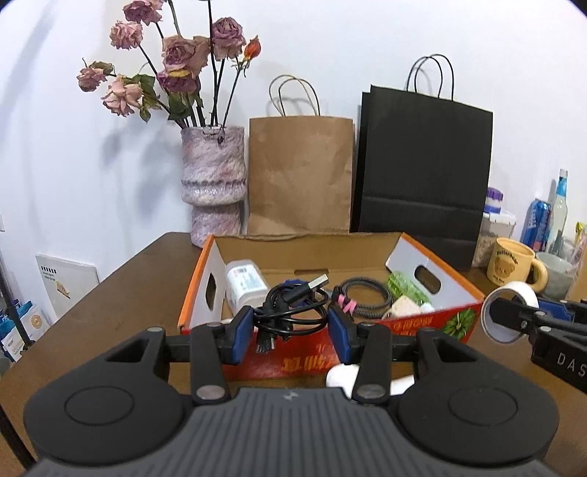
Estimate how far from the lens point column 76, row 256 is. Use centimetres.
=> 74.1 cm.
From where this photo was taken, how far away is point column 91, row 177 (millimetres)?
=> 627 mm.
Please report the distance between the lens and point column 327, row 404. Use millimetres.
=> 55 mm.
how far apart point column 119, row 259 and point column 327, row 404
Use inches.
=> 33.5 in.
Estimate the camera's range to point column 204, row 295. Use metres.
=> 0.294 m.
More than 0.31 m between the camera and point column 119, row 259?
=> Yes.
